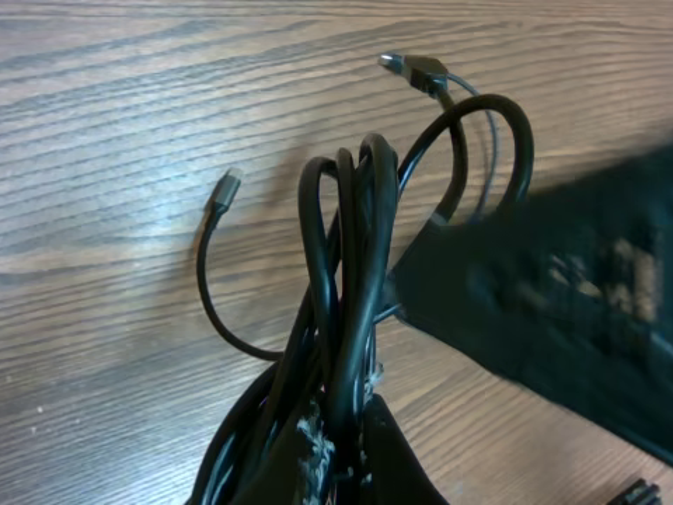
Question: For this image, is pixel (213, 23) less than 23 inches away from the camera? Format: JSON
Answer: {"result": true}

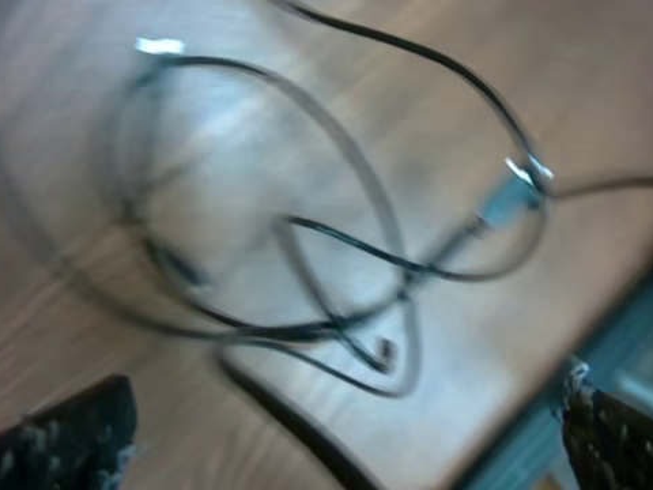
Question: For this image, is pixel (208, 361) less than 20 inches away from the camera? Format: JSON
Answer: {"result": true}

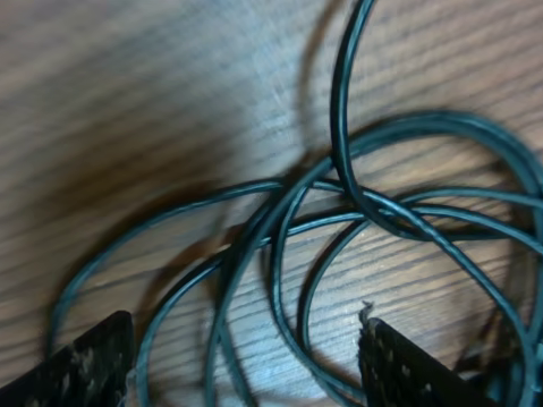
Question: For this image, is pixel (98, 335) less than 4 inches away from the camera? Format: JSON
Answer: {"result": true}

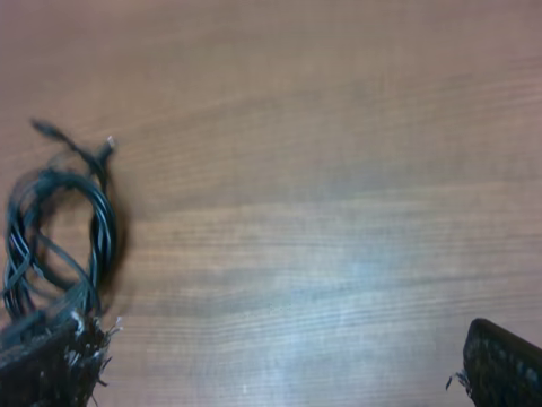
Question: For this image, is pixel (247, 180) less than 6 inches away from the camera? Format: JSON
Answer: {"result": false}

